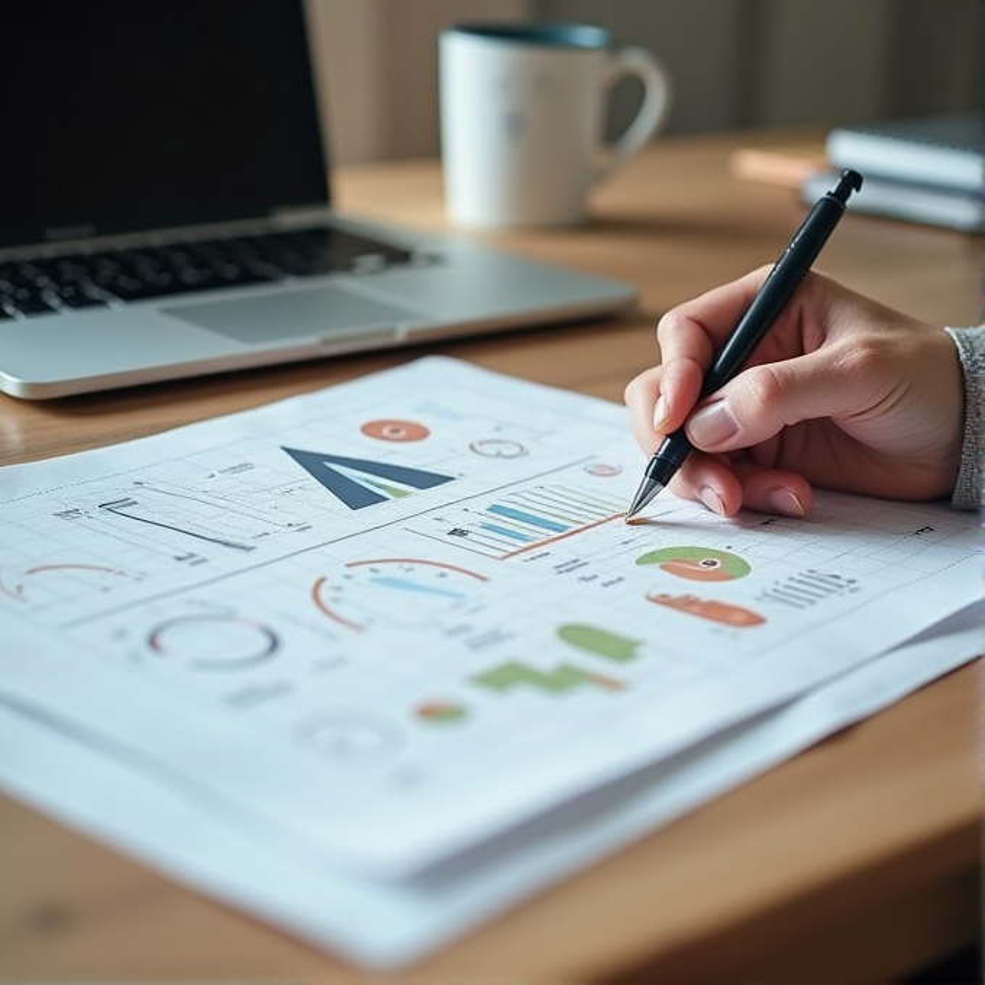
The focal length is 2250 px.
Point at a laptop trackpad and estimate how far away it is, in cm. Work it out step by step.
Position in the image: (294, 315)
Opposite edges: (164, 312), (419, 315)
Size in pixels = √((419 − 164)² + (315 − 312)²) = 255 px
Physical size ≈ 9.7 cm
Distance from the camera = focal length × physical size ÷ size in pixels = 2250 × 9.7 ÷ 255 = 85.6 cm
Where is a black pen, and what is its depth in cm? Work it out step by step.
Position in the image: (753, 325)
Opposite edges: (629, 519), (855, 171)
Size in pixels = √((855 − 629)² + (519 − 171)²) = 415 px
Physical size ≈ 13.7 cm
Distance from the camera = focal length × physical size ÷ size in pixels = 2250 × 13.7 ÷ 415 = 74.3 cm
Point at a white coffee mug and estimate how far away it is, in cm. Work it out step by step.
Position in the image: (535, 119)
Opposite edges: (445, 186), (645, 49)
Size in pixels = √((645 − 445)² + (186 − 49)²) = 242 px
Physical size ≈ 11.6 cm
Distance from the camera = focal length × physical size ÷ size in pixels = 2250 × 11.6 ÷ 242 = 107.9 cm
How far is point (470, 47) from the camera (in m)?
1.056
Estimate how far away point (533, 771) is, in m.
0.565
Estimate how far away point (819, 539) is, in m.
0.694
